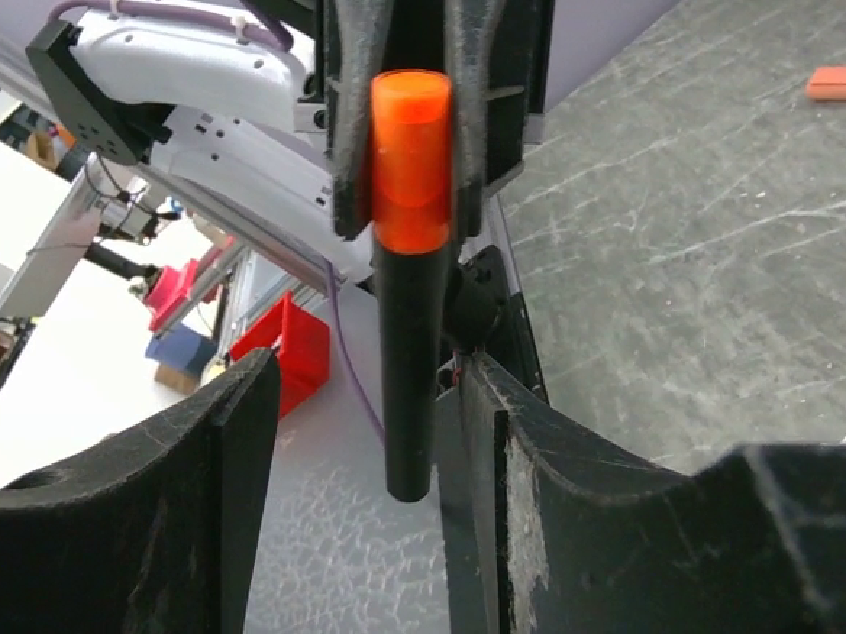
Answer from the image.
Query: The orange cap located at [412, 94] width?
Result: I'd estimate 0.6 inches.
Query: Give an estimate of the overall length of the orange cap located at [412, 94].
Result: Roughly 1.4 inches.
